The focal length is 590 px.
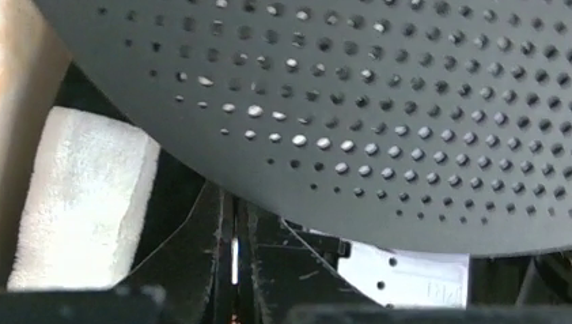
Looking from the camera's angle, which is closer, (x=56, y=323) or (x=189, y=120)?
(x=56, y=323)

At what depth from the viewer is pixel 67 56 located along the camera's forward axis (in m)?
0.308

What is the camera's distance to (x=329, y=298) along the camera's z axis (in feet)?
0.244

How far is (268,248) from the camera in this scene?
0.302 feet

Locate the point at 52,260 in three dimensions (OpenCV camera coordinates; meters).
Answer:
(-0.105, 0.044, 0.261)

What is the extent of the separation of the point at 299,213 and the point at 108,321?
79 mm

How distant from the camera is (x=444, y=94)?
106 mm

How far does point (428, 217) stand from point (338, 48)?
3.8 cm

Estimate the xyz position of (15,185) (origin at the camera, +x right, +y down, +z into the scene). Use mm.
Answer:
(-133, 12, 280)

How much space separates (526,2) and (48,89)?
0.253 meters

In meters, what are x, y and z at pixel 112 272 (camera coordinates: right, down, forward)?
(-0.081, 0.051, 0.273)

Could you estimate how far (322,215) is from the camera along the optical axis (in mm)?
112

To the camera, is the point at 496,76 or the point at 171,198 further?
the point at 171,198

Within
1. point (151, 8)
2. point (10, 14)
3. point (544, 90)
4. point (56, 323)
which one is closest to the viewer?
point (56, 323)

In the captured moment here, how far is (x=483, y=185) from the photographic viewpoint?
115 mm

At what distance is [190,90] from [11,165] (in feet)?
0.691

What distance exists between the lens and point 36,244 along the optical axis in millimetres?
258

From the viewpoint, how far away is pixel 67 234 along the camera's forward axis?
0.261 metres

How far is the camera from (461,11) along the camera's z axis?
0.330 feet

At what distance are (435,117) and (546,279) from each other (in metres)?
0.166

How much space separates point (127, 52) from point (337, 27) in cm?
3.5

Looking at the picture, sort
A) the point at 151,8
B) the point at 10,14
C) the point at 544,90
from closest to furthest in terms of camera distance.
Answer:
1. the point at 151,8
2. the point at 544,90
3. the point at 10,14
